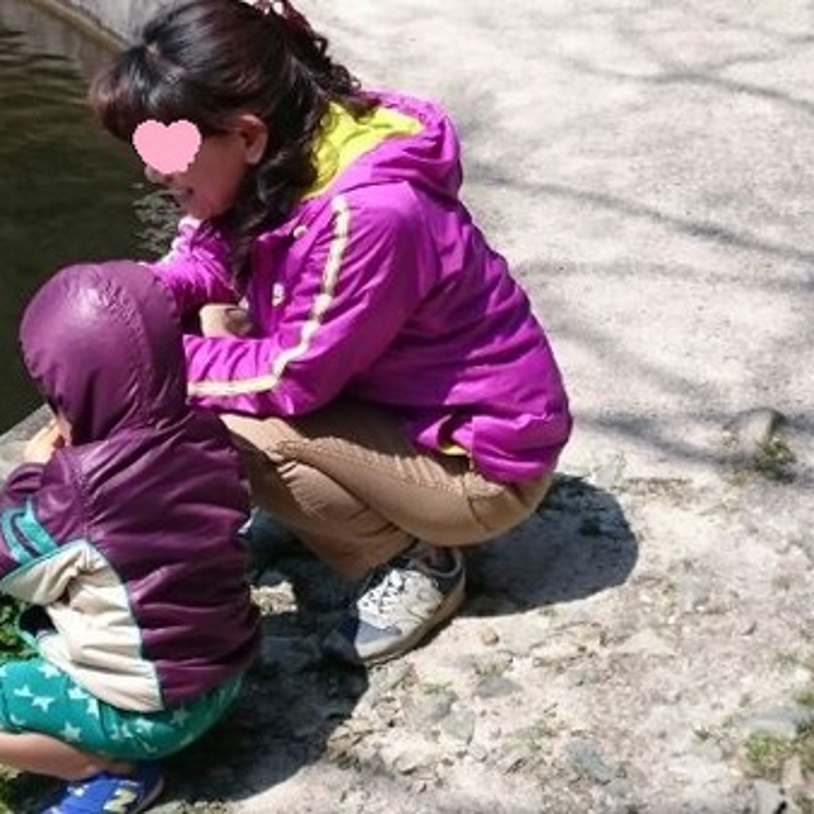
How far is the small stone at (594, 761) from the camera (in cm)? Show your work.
Opposite edges: (569, 743), (611, 781)
Physical size ≈ 9.3 cm
Size in the image = √((611 − 569)² + (781 − 743)²) = 57 px
Focal length ≈ 1710 px
Depth = focal length × physical size ÷ size in the image = 1710 × 9.3 ÷ 57 = 279.0 cm
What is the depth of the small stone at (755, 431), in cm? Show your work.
Opposite edges: (725, 427), (781, 427)
Physical size ≈ 11.8 cm
Size in the image = 781 − 725 = 56 px
Depth = focal length × physical size ÷ size in the image = 1710 × 11.8 ÷ 56 = 360.3 cm
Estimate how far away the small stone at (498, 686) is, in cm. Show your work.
Opposite edges: (476, 690), (518, 685)
Physical size ≈ 7.5 cm
Size in the image = √((518 − 476)² + (690 − 685)²) = 42 px
Depth = focal length × physical size ÷ size in the image = 1710 × 7.5 ÷ 42 = 305.4 cm
